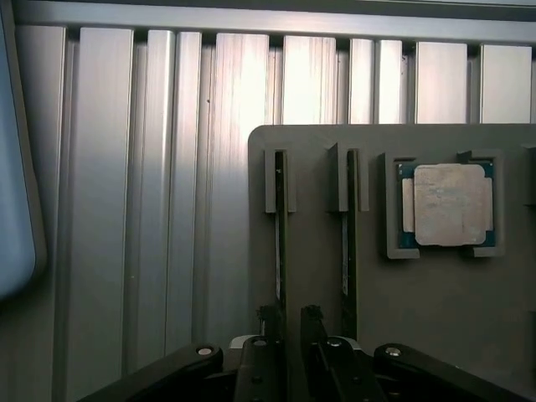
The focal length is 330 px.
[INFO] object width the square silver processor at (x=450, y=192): 1.7 inches
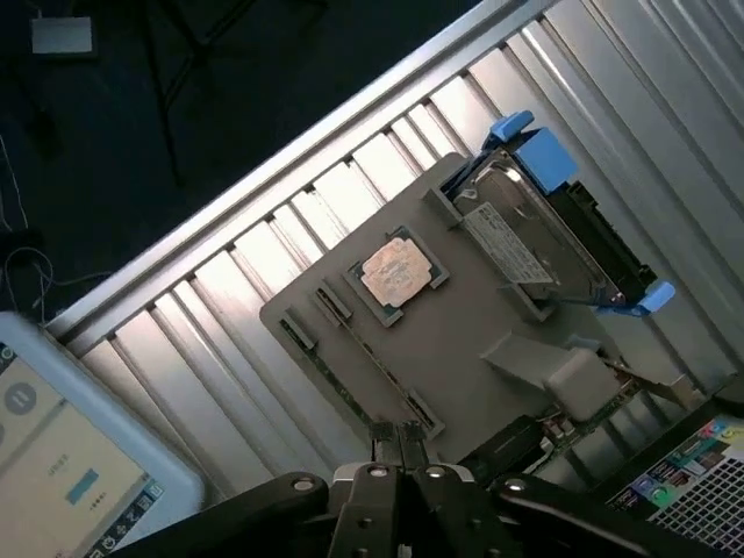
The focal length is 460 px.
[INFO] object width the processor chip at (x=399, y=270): 2.0 inches
